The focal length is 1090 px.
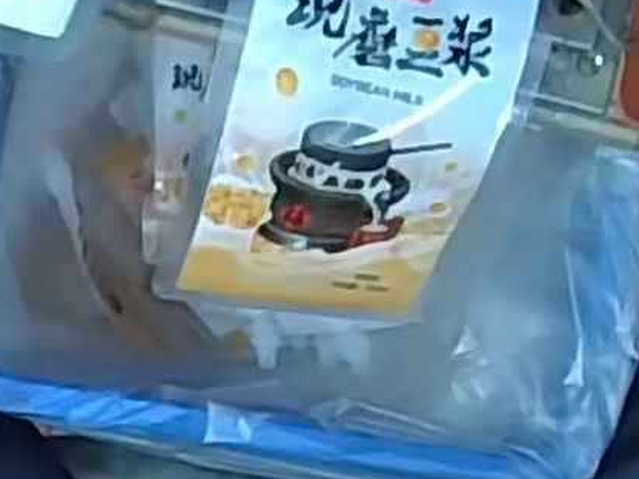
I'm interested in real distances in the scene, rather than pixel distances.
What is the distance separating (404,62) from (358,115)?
0.024 metres

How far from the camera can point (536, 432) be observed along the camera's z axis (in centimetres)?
56.2

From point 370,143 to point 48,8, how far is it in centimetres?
11.7

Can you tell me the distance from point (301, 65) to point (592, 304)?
263mm

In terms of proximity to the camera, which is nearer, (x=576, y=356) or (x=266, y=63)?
(x=266, y=63)

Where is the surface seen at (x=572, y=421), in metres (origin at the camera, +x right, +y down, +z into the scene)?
(0.128, 0.093, 0.557)

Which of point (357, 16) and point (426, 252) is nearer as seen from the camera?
point (357, 16)

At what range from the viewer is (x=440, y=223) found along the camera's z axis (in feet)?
1.322

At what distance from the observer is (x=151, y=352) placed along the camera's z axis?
27.64 inches

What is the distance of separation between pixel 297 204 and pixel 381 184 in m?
0.031

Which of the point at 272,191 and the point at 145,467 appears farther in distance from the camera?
the point at 145,467

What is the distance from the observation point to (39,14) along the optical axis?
32.5cm

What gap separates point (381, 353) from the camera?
67.4 centimetres

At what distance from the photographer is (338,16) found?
0.372 meters

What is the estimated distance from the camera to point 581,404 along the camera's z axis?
1.823 feet

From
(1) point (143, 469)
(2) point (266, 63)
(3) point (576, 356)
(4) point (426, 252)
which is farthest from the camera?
(1) point (143, 469)

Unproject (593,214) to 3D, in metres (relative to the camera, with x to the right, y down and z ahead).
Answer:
(0.143, -0.013, 0.575)

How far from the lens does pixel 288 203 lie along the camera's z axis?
38.6cm

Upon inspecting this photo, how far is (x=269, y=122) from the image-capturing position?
0.372 metres

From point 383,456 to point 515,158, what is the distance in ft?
0.585

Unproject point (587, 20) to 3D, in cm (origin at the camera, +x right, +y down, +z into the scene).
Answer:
(10.3, -8.4, 42.8)

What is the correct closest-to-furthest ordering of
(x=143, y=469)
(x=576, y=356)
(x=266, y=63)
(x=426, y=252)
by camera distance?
(x=266, y=63) → (x=426, y=252) → (x=576, y=356) → (x=143, y=469)

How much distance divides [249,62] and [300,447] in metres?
0.240
